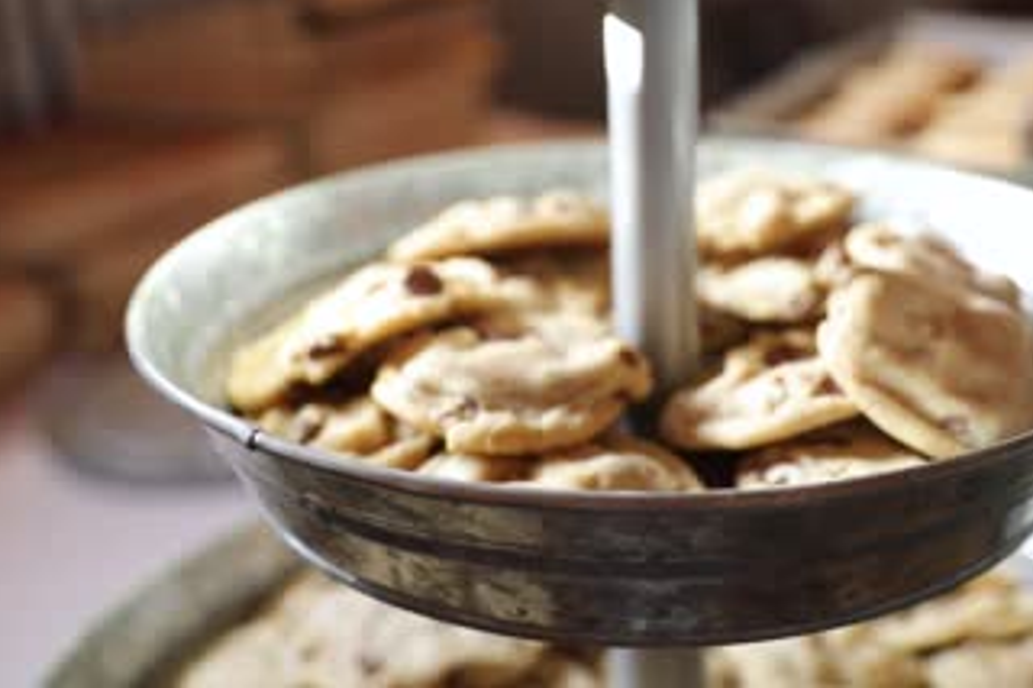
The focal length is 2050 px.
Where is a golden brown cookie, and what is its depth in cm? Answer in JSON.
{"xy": [356, 324], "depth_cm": 62.0}
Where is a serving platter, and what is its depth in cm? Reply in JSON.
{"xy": [653, 537], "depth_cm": 52.7}
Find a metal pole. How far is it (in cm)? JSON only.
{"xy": [653, 159], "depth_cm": 62.1}
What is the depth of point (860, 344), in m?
0.590
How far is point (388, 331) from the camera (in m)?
0.620
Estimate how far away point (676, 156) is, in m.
0.623
